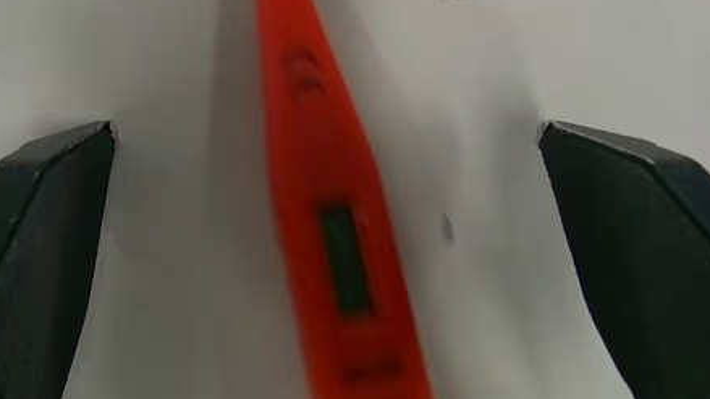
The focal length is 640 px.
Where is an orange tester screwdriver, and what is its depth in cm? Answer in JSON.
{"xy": [359, 336], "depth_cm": 9.2}
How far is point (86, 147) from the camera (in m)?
0.09
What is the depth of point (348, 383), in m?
0.09
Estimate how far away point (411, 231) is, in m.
0.11
